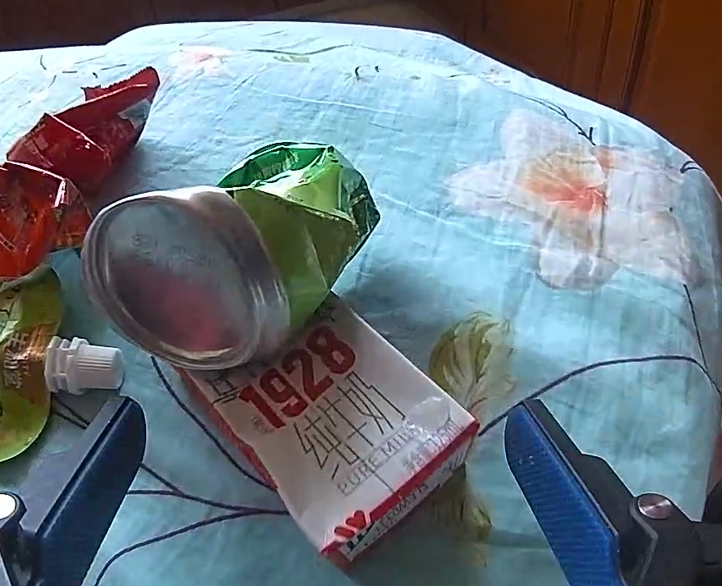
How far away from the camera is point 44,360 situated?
0.146 m

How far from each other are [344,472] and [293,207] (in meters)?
0.057

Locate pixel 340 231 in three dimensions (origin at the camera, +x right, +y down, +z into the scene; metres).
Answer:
(-0.005, -0.014, 0.118)

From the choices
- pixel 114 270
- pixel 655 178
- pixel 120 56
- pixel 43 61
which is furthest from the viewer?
pixel 43 61

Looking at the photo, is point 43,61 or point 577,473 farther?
point 43,61

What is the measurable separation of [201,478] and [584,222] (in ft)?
0.506

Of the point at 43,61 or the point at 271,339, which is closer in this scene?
the point at 271,339

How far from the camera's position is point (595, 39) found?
2.131ft

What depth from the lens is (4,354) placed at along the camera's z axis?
0.143 metres

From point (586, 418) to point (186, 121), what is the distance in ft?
0.728

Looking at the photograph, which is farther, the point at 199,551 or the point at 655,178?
the point at 655,178

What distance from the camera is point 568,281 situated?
0.157m

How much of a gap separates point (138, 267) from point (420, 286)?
9.1 centimetres

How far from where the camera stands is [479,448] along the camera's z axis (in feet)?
0.425

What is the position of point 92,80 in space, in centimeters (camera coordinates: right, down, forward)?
(-18.2, -14.4, 28.8)

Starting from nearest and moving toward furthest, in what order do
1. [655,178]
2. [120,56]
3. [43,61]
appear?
[655,178] < [120,56] < [43,61]

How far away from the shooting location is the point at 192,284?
0.326ft

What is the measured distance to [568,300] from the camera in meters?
0.153

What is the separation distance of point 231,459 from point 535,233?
0.125m

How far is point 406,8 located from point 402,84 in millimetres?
1179

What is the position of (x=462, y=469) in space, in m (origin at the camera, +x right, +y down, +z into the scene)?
(0.027, 0.047, 0.127)

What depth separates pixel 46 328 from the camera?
15.3cm

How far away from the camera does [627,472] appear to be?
0.389ft
